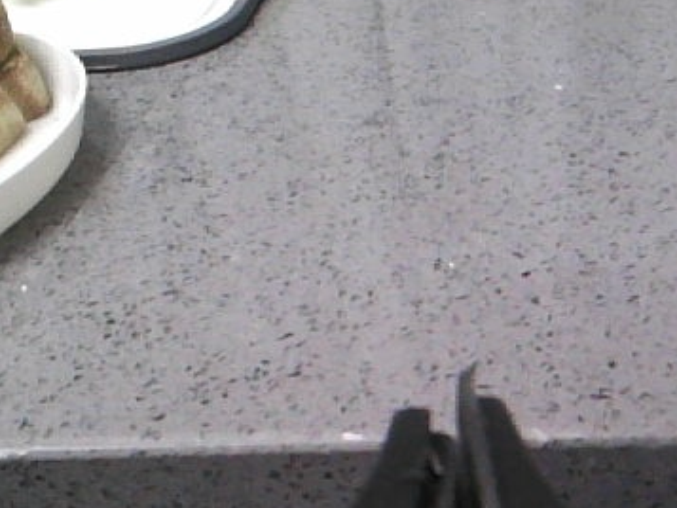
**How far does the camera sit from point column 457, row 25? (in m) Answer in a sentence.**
Measured from the camera, point column 457, row 25 is 0.378m away.

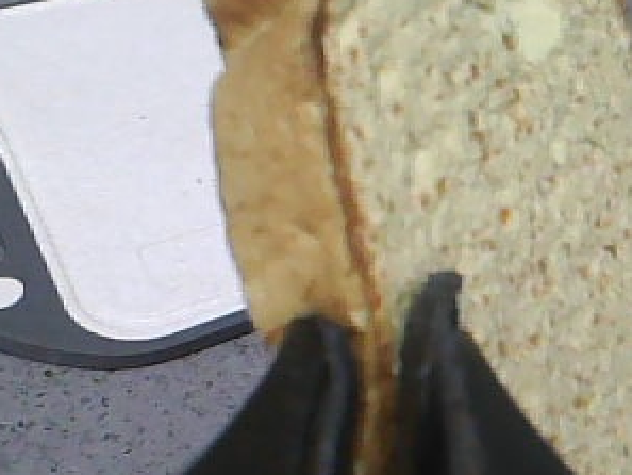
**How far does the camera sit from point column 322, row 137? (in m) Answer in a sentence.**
Measured from the camera, point column 322, row 137 is 0.125m away.

